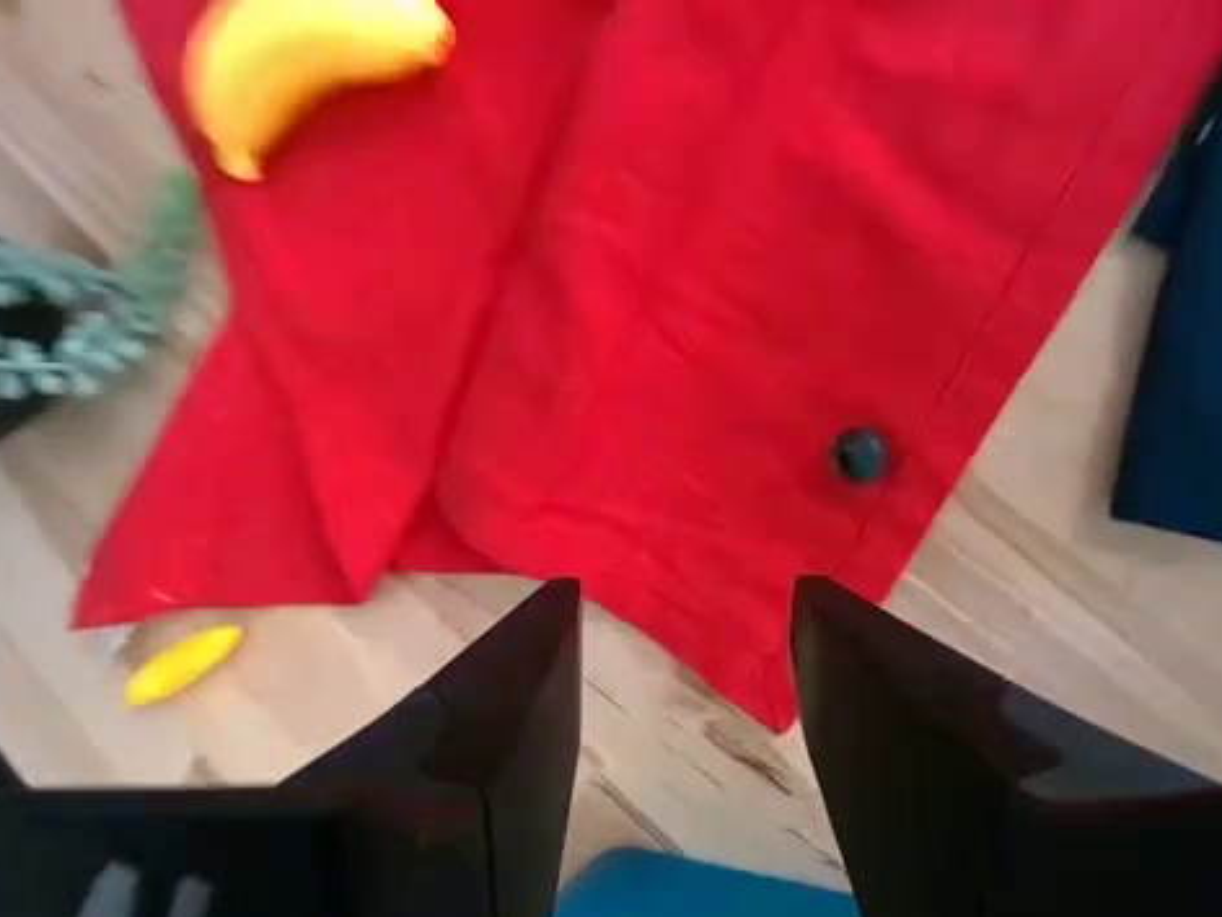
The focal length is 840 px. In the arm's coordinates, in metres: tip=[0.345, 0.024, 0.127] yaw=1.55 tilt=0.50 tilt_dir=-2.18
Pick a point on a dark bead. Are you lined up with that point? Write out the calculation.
Dark bead: at (860, 459)
Spot straight below the gripper: (856, 499)
Gap right in the picture ≈ 0.003 m
Gap up in the picture ≈ 0.012 m
Picture right, in the arm's axes = (cos(yaw), sin(yaw)) = (cos(1.55), sin(1.55)) = (0.021, 1.000)
Picture up, in the arm's axes = (-sin(yaw), cos(yaw)) = (-1.000, 0.021)
Move = gap right · picture right + gap up · picture up = 0.003 · (0.021, 1.000) + 0.012 · (-1.000, 0.021) = (-0.012, 0.003) m
New position = tip + move = (0.345, 0.024) + (-0.012, 0.003) = (0.333, 0.027) m
Length of the move = √((-0.012)² + 0.003²) = 0.012 m
Lined up (within 0.02 m)? 0.012 < 0.02, so yes
